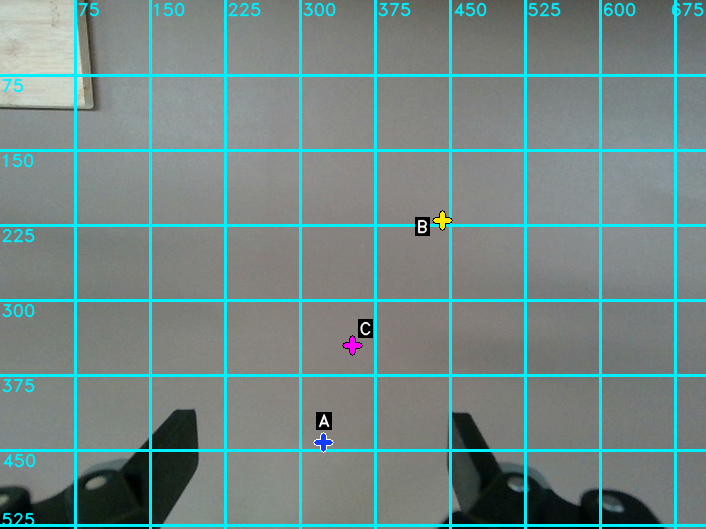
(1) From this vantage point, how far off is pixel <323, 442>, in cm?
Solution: roughly 60.7cm
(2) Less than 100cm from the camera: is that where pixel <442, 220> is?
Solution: yes
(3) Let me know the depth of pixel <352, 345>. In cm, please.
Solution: roughly 57.4cm
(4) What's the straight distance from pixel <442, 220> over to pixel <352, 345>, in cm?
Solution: roughly 20.2cm
